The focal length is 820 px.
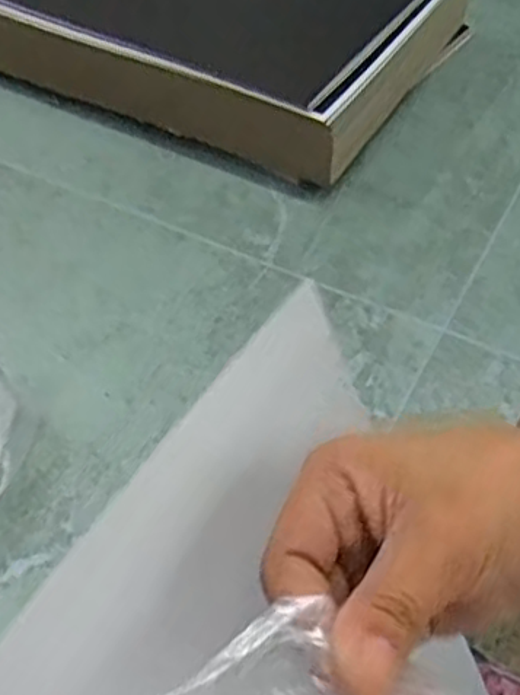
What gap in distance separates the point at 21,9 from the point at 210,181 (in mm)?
204

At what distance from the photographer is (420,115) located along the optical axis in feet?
2.047

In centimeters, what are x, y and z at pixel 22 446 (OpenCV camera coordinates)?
(-12.7, 5.2, 46.8)

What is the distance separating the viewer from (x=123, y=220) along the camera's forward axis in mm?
572

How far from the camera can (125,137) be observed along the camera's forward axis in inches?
24.66

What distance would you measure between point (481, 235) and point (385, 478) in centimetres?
34.4

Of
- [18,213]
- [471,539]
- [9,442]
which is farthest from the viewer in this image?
[18,213]

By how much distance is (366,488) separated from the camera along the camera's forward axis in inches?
9.28

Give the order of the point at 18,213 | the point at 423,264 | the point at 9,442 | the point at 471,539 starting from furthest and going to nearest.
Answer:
1. the point at 18,213
2. the point at 423,264
3. the point at 9,442
4. the point at 471,539

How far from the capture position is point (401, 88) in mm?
624

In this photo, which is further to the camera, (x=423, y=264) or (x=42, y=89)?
(x=42, y=89)

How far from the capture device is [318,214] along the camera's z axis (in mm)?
564

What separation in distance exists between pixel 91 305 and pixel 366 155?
22.6 cm

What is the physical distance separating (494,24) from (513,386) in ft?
1.286

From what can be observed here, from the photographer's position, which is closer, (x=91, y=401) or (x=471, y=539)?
(x=471, y=539)

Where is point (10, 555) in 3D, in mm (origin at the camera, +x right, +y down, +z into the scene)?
(-120, 101, 430)

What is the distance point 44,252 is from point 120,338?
9.4 centimetres

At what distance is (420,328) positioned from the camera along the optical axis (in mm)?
495

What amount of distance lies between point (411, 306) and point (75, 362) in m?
0.205

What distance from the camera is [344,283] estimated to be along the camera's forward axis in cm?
52.5

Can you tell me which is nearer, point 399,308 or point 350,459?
point 350,459

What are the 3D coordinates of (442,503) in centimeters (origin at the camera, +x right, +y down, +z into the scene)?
(5.1, 4.3, 22.7)

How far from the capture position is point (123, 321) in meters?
0.517
